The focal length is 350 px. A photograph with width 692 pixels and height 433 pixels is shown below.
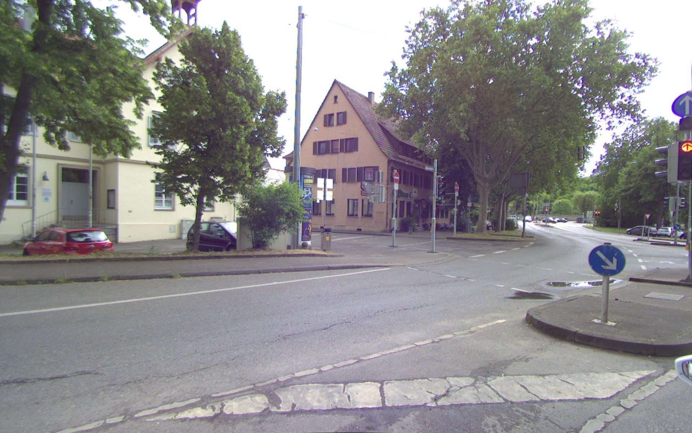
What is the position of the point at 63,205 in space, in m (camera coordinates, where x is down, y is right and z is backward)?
(-0.80, -16.98, -21.13)

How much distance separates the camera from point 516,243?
2197 cm

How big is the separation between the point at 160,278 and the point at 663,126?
7583 cm

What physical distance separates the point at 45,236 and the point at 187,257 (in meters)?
6.68

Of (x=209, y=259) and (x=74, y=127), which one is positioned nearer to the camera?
(x=209, y=259)

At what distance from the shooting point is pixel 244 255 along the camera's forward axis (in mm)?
10802

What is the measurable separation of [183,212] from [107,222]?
4.29 metres

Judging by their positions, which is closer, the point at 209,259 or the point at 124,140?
the point at 209,259

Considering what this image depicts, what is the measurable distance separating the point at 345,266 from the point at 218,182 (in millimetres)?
4989

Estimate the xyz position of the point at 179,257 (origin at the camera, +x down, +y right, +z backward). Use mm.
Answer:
(1016, -4719, -9917)

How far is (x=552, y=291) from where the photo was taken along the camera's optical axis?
783 cm

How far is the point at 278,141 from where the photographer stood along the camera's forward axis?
11.6 metres

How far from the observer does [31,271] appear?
7.33 m

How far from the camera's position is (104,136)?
12.6 m

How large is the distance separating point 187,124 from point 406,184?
27.8m

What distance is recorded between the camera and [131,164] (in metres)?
20.8

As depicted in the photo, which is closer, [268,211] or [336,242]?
[268,211]

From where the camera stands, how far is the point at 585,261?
197 inches

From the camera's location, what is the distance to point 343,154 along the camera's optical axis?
114 feet

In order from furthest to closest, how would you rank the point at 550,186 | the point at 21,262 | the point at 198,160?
the point at 550,186 → the point at 198,160 → the point at 21,262

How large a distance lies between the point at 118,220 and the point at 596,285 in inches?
890

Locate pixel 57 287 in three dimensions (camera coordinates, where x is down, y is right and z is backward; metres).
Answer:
(1.22, -5.43, -6.62)

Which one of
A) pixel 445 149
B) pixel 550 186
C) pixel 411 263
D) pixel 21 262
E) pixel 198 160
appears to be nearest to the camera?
pixel 21 262
